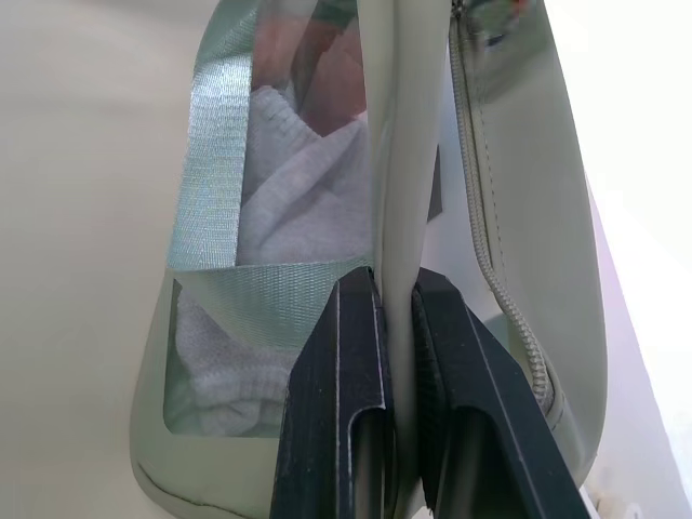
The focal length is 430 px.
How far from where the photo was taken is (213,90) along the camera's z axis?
0.149 meters

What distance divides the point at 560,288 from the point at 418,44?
0.073 metres

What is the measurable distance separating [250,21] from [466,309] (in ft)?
0.474

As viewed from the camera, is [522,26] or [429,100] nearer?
[429,100]

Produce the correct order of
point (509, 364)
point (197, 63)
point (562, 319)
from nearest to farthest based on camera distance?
point (509, 364), point (562, 319), point (197, 63)

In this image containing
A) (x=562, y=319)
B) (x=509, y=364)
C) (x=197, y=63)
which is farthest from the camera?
(x=197, y=63)

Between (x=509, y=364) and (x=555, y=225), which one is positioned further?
(x=555, y=225)

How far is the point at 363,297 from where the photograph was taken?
72 mm

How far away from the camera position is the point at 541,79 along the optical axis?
0.131m

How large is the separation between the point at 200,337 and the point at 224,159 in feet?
0.195

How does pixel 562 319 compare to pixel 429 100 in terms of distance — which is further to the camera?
pixel 562 319

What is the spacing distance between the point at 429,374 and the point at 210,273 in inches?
2.86

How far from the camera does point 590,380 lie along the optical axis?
104mm

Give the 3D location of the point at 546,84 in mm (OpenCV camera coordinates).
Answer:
(64, -54, 131)

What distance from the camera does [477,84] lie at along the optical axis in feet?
0.432

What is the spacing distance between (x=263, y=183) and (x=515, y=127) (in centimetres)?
8.2

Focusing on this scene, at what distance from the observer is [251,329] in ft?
0.379

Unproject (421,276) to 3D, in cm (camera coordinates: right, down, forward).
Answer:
(1.4, 0.3, 7.5)

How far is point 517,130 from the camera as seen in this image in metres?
0.129

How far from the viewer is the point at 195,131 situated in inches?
5.75

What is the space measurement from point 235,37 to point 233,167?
0.173 feet

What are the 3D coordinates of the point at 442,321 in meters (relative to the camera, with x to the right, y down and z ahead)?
(0.016, 0.010, 0.067)

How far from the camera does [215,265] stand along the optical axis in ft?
0.437
